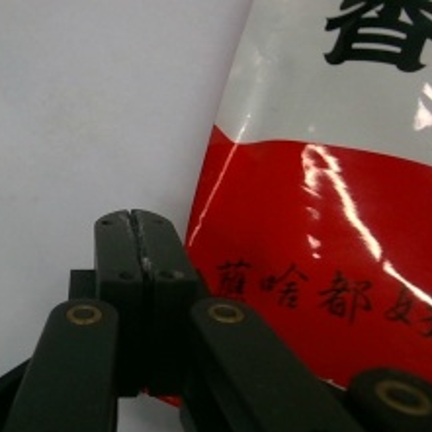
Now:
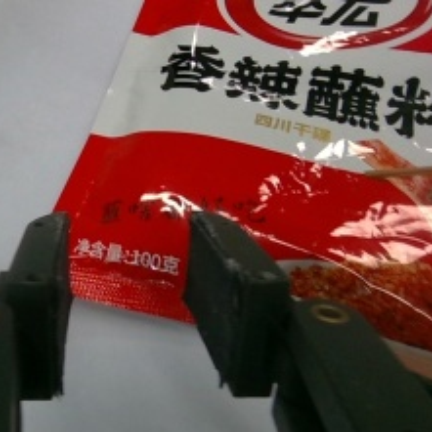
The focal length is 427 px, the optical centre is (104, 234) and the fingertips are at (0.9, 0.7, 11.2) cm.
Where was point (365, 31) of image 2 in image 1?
out of view
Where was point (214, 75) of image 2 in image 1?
[430, 36]
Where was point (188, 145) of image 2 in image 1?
[372, 176]
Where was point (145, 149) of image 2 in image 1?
[290, 172]
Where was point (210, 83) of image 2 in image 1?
[422, 53]
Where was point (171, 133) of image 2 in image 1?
[339, 149]
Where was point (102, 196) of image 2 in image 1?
[217, 248]
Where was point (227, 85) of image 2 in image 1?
out of view
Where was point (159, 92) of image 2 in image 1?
[322, 68]
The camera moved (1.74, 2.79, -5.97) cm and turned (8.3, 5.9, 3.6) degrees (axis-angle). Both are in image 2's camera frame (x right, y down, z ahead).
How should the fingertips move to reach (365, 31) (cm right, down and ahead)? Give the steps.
Same point in image 1: out of view, so can't triangulate
Estimated depth ≈ 16.8 cm
Right of the camera ≈ 10.4 cm
Down from the camera ≈ -8.1 cm
From the fingertips = (right, down, depth) − fingertips = (10.4, -8.1, 16.8) − (0.9, 0.7, 11.2) = (9.5, -8.8, 5.6) cm
If I closed now, would that point be between the fingertips? no
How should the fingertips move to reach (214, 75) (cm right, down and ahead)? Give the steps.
Same point in image 1: (430, 36)
Lens distortion: small
With the camera's turn undone = (430, 36) rotated by (-8.3, -5.9, -3.6) degrees = (341, 101)
Shift in x = 341 − 214 = 127 px
Pixels from centre = 341 − 104 = 237 px
Depth = (focal length × move right − pixels from centre × move ahead) / shift = (427 × 1.74 − 237 × (-5.97)) / 127 = (742.98 − (-1414.89)) / 127 = 2157.87 / 127 = 17.0 cm
Right of the camera = (x − centre x) × depth / focal length = (214 − 104) × 17.0 / 427 = 4.4 cm
Down from the camera = (y − centre y) × depth / focal length = (75 − 234) × 17.0 / 427 = -6.3 cm
From the fingertips = (right, down, depth) − fingertips = (4.4, -6.3, 17.0) − (0.9, 0.7, 11.2) = (3.5, -7.0, 5.8) cm
If I closed now, would that point be between the fingertips? no
